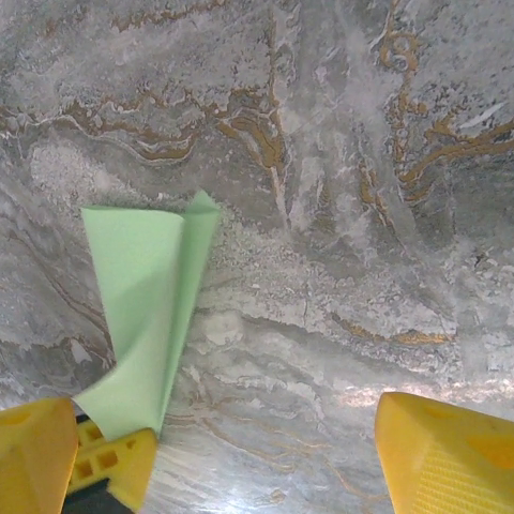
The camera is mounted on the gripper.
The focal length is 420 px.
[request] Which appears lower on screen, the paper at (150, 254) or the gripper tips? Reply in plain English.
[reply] In the image, the gripper tips appear lower than the paper at (150, 254).
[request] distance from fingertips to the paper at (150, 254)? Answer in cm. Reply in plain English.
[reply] The Euclidean distance from the gripper fingertips to the paper is 11.5cm.
